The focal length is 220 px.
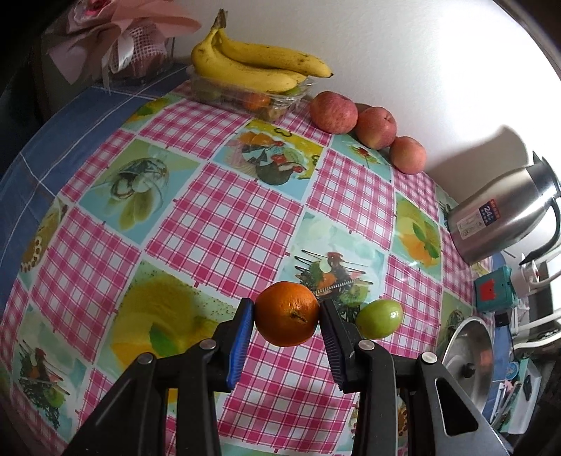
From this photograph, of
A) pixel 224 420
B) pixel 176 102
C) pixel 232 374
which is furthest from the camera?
pixel 176 102

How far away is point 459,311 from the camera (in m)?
0.262

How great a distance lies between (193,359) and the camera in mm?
64

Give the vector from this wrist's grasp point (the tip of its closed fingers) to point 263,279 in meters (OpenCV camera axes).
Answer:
(-0.019, -0.005, 0.066)

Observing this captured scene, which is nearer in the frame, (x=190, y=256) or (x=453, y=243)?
(x=190, y=256)

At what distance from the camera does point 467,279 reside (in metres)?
0.299

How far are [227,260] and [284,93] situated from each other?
241mm

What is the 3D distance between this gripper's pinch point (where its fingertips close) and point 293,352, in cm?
7.8

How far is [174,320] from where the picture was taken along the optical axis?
6.29 inches

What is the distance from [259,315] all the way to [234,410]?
0.113 metres

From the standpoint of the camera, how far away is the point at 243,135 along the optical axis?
256 millimetres

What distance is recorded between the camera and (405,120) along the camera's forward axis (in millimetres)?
311

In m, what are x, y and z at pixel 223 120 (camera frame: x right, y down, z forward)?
(-0.087, -0.179, 0.260)

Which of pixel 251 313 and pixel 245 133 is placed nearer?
pixel 251 313

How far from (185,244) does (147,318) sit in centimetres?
7.7

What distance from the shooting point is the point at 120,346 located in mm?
133

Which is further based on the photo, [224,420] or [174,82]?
[174,82]

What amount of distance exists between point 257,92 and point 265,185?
0.145 meters

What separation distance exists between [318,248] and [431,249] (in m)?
0.206

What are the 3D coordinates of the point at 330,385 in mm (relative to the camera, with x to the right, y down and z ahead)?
(44, 134, 174)

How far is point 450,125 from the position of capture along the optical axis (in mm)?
272

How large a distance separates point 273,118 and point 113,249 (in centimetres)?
27.1

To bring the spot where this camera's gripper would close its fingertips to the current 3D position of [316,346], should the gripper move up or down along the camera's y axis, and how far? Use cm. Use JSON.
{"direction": "down", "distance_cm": 5.9}

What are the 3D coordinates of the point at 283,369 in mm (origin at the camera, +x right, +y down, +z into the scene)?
(-1, 109, 170)

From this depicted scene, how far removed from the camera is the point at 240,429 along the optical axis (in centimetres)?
13.6

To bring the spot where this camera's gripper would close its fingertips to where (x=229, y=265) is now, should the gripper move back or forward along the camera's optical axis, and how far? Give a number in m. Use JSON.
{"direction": "forward", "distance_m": 0.062}

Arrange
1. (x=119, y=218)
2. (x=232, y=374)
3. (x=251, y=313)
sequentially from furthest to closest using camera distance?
(x=119, y=218) > (x=251, y=313) > (x=232, y=374)
